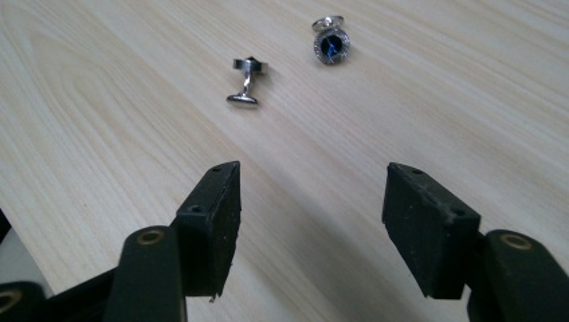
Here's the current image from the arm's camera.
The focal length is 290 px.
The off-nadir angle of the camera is 19 degrees.
